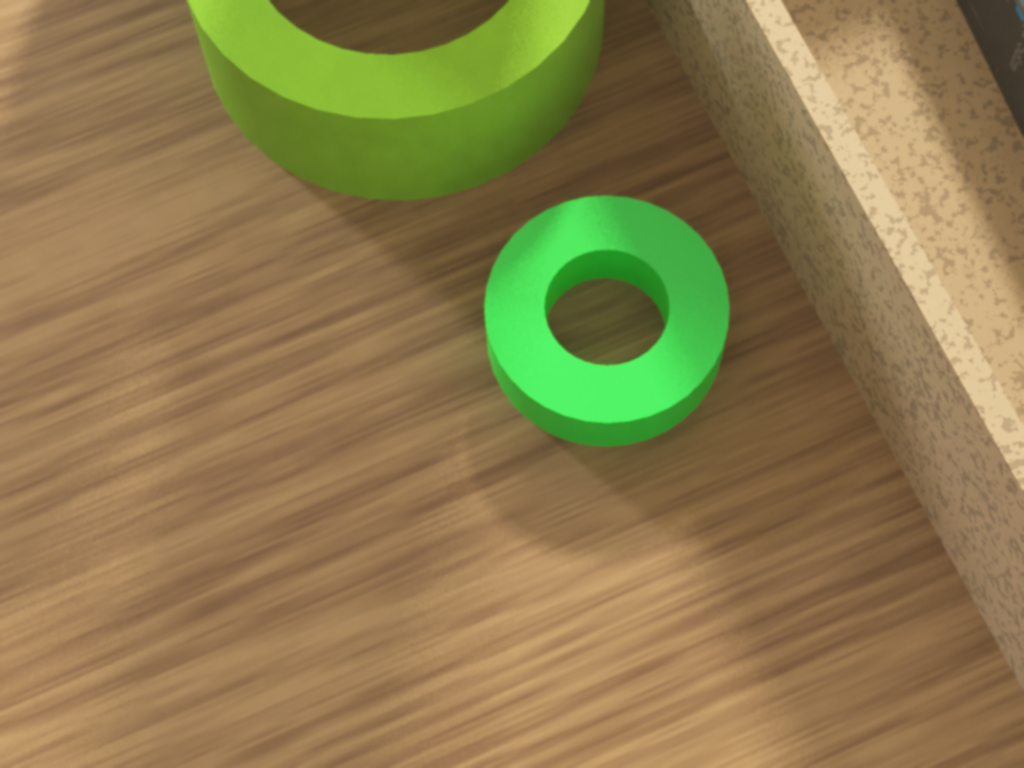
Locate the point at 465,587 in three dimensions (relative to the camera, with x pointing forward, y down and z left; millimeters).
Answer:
(545, 51, 12)

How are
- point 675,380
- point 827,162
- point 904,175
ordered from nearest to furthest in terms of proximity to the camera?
point 827,162 → point 675,380 → point 904,175

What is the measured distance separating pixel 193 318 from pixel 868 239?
0.595 ft

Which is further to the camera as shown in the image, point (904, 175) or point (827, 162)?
point (904, 175)

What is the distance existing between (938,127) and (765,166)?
57 mm

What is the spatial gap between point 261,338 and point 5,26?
120 millimetres

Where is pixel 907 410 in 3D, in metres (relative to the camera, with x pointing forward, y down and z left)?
(0.529, 0.006, -0.097)

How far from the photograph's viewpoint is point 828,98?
0.51 m

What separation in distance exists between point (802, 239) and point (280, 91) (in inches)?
5.42

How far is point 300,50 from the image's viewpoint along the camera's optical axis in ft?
1.78

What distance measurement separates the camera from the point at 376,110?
0.54m

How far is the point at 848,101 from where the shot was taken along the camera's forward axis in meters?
0.59

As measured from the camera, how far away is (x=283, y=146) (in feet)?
1.88

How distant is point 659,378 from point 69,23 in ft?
0.65

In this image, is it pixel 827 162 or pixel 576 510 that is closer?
pixel 827 162

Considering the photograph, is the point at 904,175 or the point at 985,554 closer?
the point at 985,554

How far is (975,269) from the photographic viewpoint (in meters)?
0.57

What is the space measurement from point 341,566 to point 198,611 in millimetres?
38

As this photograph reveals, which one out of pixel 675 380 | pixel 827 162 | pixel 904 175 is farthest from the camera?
pixel 904 175

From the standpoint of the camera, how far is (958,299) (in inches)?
22.30

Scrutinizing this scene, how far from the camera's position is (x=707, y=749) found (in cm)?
53.0

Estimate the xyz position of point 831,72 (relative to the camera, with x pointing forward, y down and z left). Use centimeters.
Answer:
(59.0, -8.5, -8.7)

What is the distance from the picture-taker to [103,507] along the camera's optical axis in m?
0.55
